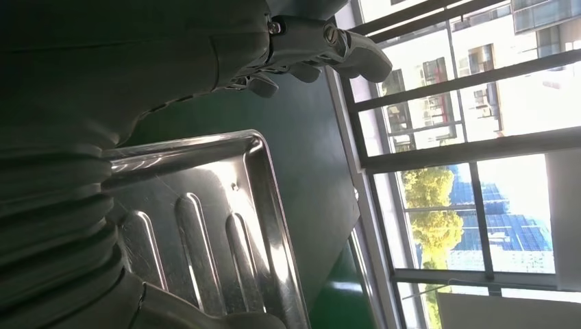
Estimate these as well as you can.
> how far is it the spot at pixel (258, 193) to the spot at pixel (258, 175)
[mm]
~18 mm
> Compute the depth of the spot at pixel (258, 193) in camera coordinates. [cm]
~28.9 cm
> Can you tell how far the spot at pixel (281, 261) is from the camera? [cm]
~30.0 cm
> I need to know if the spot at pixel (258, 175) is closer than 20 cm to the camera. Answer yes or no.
No
